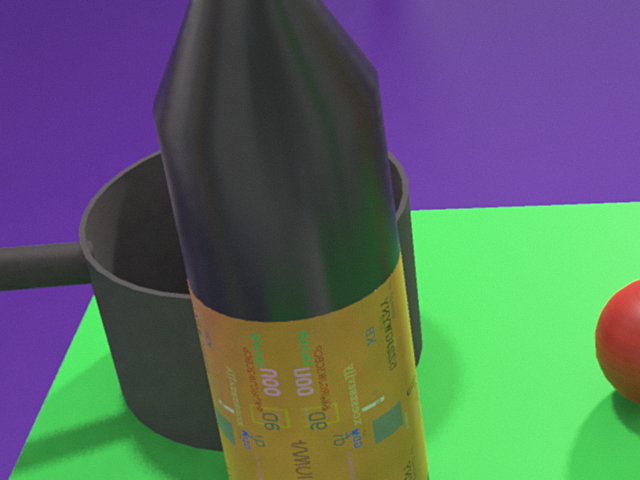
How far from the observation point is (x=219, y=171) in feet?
1.969

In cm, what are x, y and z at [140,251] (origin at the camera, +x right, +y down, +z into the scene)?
(-9.9, 0.6, 90.1)

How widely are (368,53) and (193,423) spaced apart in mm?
1954

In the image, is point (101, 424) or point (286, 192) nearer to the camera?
point (286, 192)

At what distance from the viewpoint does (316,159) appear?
1.963 ft

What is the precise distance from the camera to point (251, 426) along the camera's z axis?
2.191 ft

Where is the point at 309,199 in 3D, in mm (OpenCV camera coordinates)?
(-4, -15, 605)

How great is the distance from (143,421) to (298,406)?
209 mm

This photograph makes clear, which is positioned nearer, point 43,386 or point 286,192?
point 286,192

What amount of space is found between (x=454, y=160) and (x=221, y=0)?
1802mm

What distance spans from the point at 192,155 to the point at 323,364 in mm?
102

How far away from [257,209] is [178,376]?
21.3cm

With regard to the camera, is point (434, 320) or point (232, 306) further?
point (434, 320)

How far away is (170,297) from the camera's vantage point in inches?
30.28

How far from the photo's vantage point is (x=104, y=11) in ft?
9.917

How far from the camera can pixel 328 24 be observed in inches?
23.83

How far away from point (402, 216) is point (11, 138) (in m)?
1.907

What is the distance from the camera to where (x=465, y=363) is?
853 millimetres

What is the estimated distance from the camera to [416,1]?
113.09 inches

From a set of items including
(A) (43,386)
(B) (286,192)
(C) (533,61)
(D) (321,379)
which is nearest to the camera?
(B) (286,192)

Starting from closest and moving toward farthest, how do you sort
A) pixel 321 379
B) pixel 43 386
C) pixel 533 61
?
1. pixel 321 379
2. pixel 43 386
3. pixel 533 61

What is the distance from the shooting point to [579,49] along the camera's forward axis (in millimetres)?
2627

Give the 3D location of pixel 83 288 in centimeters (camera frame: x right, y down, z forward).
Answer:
(-32.1, 6.6, 221.5)
